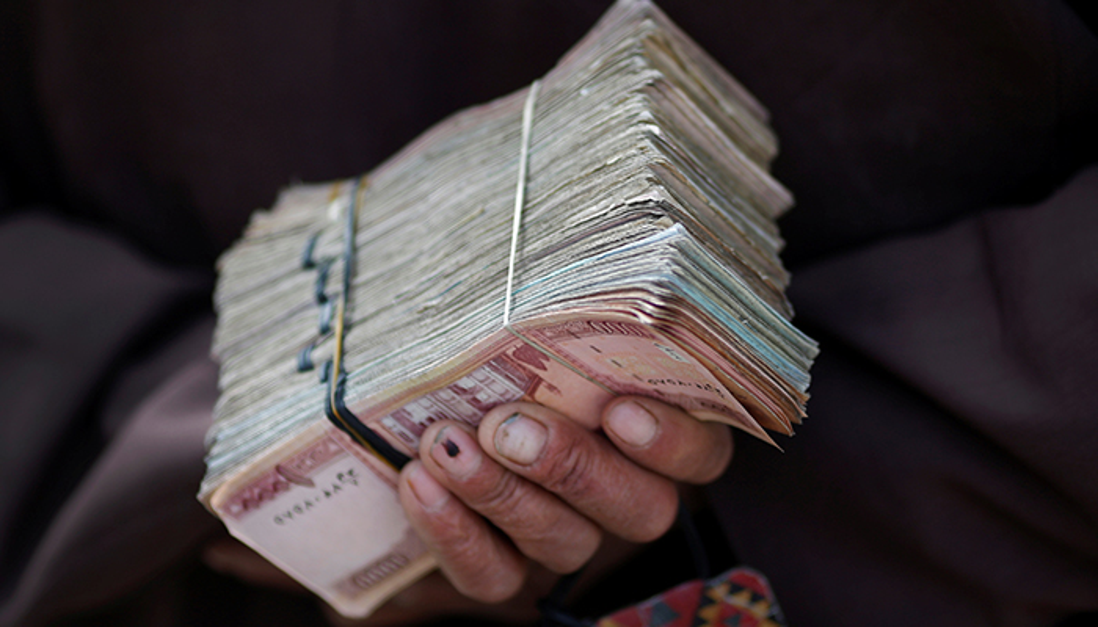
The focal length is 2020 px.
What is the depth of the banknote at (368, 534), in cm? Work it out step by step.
Opposite edges: (276, 566), (631, 327)
Physical size ≈ 10.9 cm
Apparent size = √((631 - 276)² + (566 - 327)²) = 428 px
Distance from the camera = focal length × physical size / apparent size = 2020 × 10.9 / 428 = 51.4 cm
